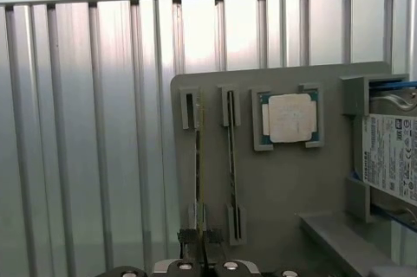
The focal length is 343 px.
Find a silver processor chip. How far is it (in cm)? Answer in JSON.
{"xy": [290, 117], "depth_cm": 30.5}
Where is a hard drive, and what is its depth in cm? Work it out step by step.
Location: (394, 156)
Opposite edges: (408, 82), (408, 225)
Size in pixels = 225 − 82 = 143 px
Actual size ≈ 10.4 cm
Distance from the camera = focal length × actual size ÷ size in pixels = 343 × 10.4 ÷ 143 = 24.9 cm
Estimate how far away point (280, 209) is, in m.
0.33
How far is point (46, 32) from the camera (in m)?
0.32
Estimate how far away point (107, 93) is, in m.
0.33
